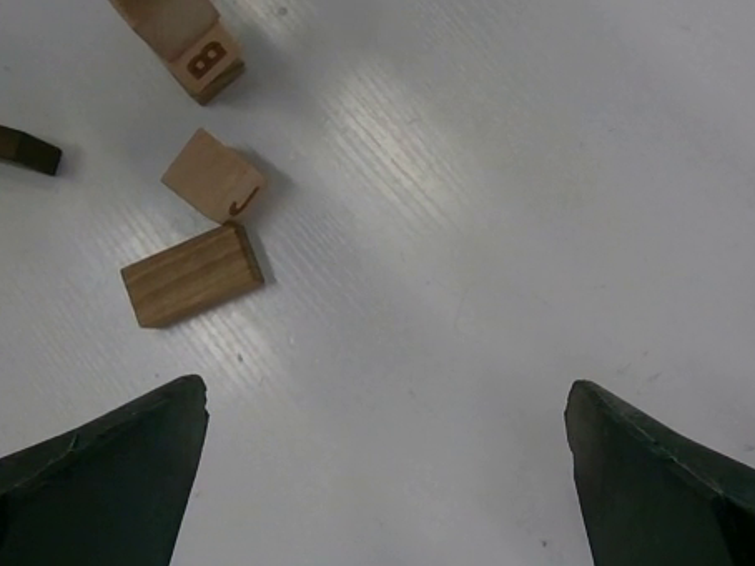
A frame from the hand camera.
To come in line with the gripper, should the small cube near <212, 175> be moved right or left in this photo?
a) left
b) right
b
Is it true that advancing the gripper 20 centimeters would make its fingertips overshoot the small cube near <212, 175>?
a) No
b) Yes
b
